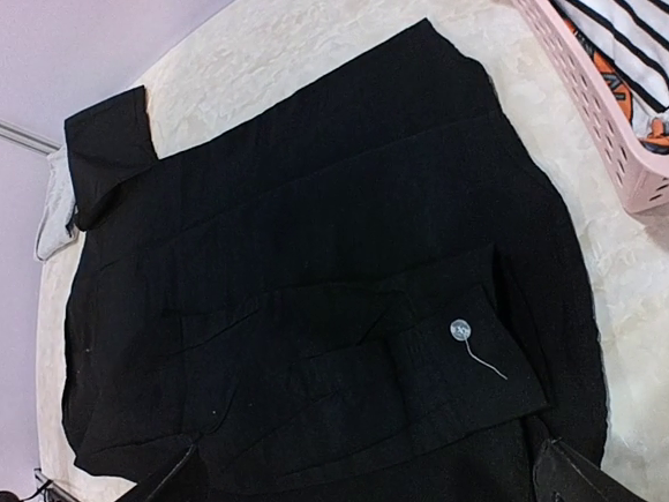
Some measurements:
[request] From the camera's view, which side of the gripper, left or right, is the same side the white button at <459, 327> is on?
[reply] Right
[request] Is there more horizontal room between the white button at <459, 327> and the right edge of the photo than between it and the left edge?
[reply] No
